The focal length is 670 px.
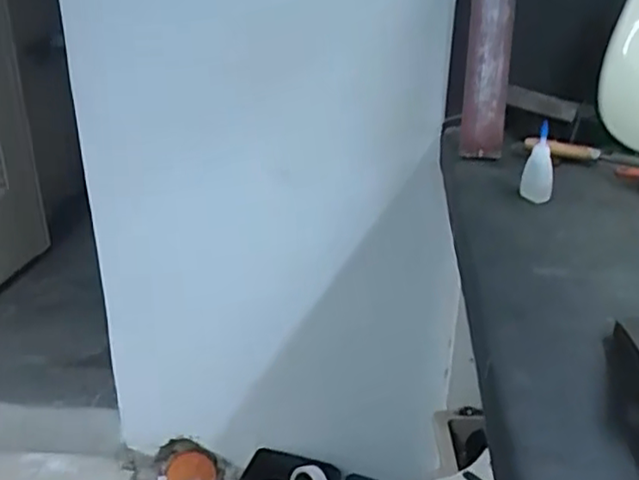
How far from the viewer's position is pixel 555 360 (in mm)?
478

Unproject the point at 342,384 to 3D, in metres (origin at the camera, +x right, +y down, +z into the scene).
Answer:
(0.046, 0.286, 1.327)

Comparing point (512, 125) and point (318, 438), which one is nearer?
point (512, 125)

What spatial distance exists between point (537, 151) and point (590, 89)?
0.757 ft

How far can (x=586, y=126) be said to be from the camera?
3.004 feet

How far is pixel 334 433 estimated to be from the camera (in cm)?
136.3

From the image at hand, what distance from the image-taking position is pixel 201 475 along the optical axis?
140.8 centimetres

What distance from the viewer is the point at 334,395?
1338 millimetres

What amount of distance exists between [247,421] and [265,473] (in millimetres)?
118

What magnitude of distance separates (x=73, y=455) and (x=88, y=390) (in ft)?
0.449

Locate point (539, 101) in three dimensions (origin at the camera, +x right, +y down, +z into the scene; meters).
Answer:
(0.295, -0.186, 0.901)

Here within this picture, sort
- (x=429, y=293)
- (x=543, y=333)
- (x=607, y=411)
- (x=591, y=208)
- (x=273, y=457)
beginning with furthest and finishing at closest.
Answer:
(x=273, y=457)
(x=429, y=293)
(x=591, y=208)
(x=543, y=333)
(x=607, y=411)

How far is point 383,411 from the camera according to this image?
52.33 inches

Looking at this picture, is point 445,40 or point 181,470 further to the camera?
point 181,470

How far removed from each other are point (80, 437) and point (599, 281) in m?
1.187

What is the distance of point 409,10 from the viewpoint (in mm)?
849

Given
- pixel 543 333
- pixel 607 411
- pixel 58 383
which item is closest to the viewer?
pixel 607 411

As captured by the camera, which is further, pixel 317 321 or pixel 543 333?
pixel 317 321

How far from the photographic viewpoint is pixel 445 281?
3.834 feet

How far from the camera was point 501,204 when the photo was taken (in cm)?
74.6

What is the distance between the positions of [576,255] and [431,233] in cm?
51.4

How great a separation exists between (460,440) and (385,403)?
0.181m

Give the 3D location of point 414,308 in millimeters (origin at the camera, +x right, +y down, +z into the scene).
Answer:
(173, 125, 1224)
